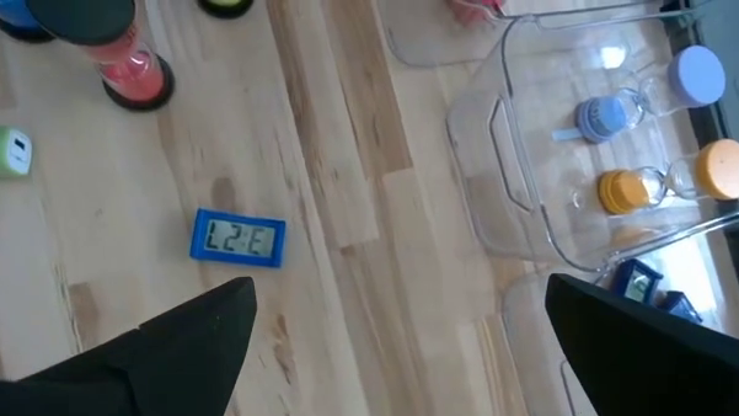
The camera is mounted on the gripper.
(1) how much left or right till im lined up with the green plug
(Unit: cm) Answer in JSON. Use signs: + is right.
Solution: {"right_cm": -23.8}
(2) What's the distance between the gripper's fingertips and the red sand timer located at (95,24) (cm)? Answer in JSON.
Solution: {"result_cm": 20.8}
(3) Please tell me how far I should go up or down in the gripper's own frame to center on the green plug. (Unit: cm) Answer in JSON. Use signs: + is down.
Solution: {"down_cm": -1.3}
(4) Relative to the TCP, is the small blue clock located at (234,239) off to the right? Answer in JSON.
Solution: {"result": false}
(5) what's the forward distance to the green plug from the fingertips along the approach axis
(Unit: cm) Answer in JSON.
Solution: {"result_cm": 14.6}
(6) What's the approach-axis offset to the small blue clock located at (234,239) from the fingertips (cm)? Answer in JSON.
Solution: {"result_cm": 16.5}
